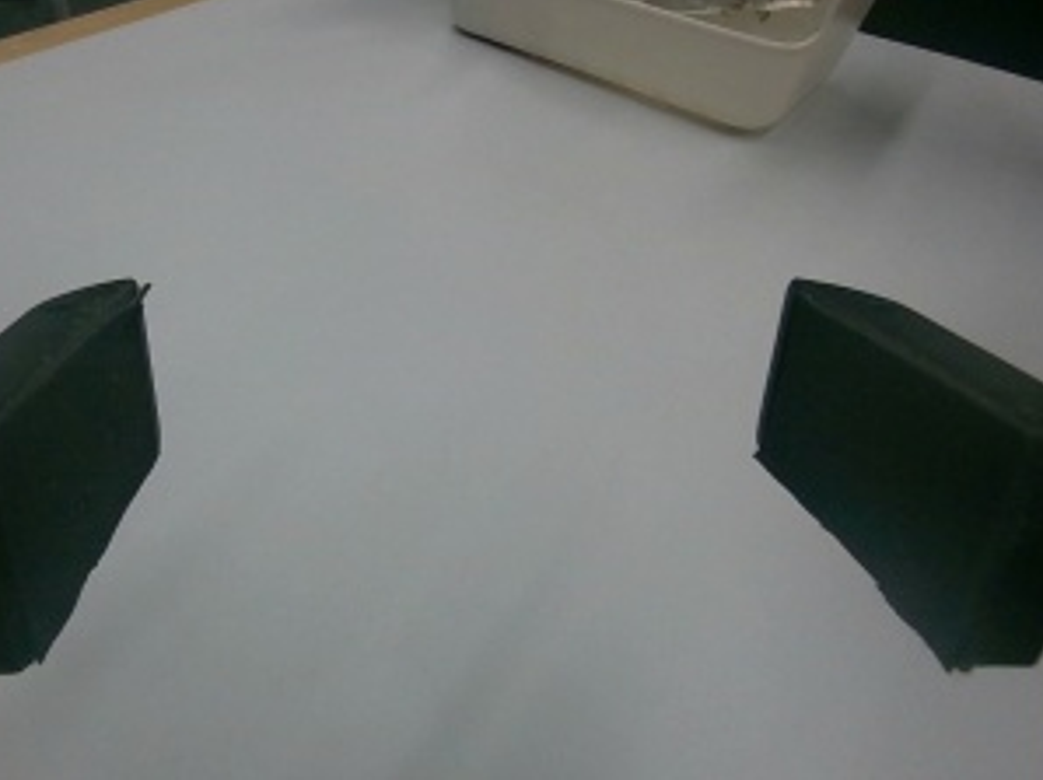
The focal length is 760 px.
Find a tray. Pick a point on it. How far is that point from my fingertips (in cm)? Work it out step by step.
Where the fingertips would meet: pixel (446, 327), depth ≈ 10.8 cm
Tray: pixel (649, 54), depth ≈ 40.7 cm
Forward = object depth - fingertip depth = 40.7 - 10.8 = 29.9 cm
Right of the fingertips ≈ 12.2 cm
Down from the fingertips ≈ -16.0 cm
Straight-line distance = √(forward² + right² + down²) = √(29.9² + 12.2² + (-16.0)²) = 36.0 cm
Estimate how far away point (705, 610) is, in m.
0.204
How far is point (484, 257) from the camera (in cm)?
31.1
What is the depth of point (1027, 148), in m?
0.424
